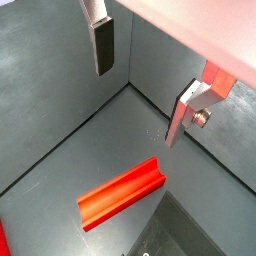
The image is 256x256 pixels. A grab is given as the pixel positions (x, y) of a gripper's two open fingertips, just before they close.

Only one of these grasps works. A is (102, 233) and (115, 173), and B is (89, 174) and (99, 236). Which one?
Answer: A

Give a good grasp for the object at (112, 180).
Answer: [[116, 173], [130, 214]]

